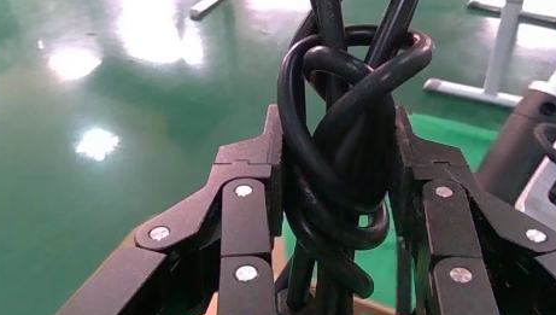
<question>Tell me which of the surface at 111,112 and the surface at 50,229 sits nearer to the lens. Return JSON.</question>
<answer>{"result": "surface at 50,229"}</answer>
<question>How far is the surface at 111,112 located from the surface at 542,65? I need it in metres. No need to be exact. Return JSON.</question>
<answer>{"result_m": 2.0}</answer>
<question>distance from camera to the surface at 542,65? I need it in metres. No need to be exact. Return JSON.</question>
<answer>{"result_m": 2.4}</answer>
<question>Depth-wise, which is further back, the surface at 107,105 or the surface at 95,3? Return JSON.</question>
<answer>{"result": "surface at 95,3"}</answer>
